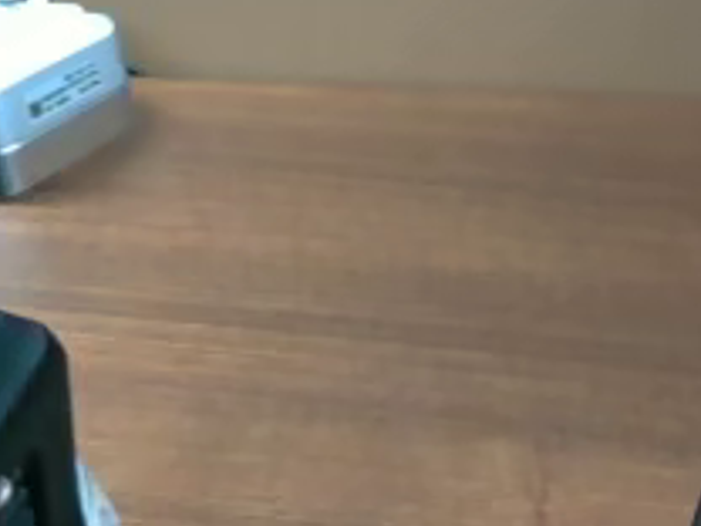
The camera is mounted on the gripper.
**Compute the depth of point 166,92 in camera coordinates. A rough figure will do.**
Approx. 609 mm.

**how far away is point 143,15 from the camera in this shot
A rough figure will do.**
Approx. 608 mm.

**Give me the depth of point 392,197. A rough figure will do.**
Approx. 525 mm.

**What's the range from the camera to point 426,112? A rough figure will do.**
Approx. 605 mm.

